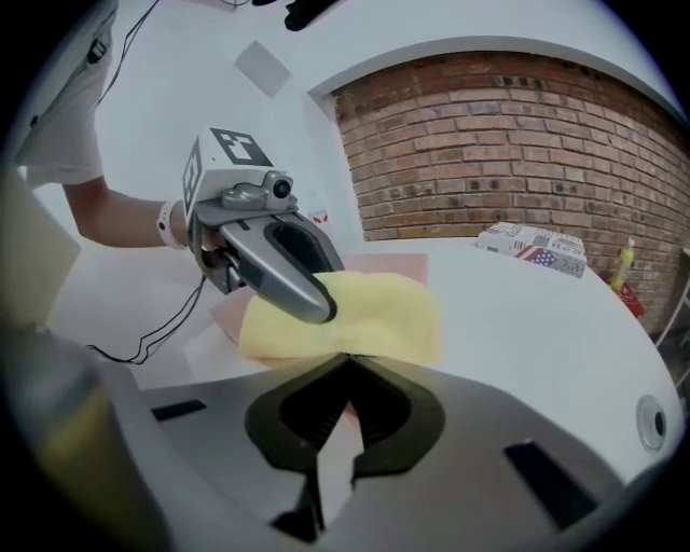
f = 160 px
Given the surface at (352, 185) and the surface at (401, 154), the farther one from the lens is the surface at (352, 185).
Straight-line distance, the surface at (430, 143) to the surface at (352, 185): 15.0 inches.
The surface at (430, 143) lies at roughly 19.0 inches from the camera.
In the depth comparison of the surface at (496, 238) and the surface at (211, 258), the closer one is the surface at (211, 258).
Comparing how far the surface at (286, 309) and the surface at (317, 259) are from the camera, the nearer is the surface at (286, 309).
